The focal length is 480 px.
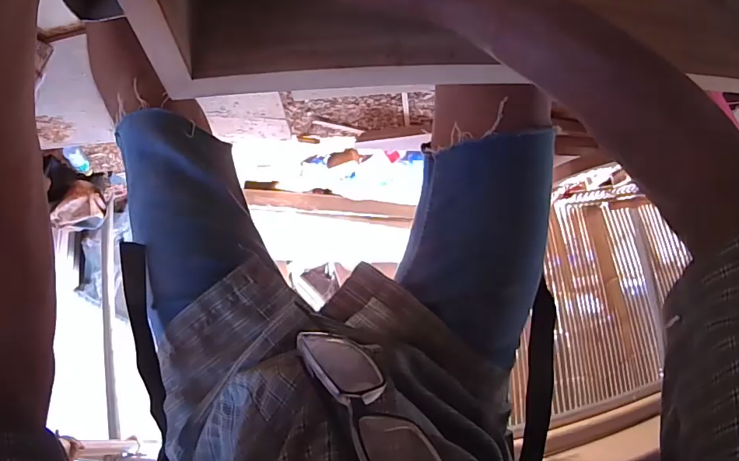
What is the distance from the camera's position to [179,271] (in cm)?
37.8

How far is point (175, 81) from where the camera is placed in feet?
0.79

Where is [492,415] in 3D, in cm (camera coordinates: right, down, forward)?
(11.4, 15.8, 38.5)

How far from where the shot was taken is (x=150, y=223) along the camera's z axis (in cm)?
38.7

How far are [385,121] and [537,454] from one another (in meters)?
1.01

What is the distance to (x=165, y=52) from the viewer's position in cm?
21.9

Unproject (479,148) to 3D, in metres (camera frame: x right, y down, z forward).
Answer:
(0.083, -0.058, 0.347)

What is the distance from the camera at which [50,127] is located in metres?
1.06

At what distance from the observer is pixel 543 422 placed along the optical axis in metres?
0.38

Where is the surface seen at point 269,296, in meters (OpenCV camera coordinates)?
(-0.081, 0.054, 0.385)

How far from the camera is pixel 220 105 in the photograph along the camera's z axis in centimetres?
108.2

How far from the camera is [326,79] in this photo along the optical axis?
263 mm

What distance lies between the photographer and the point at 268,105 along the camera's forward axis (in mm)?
1097
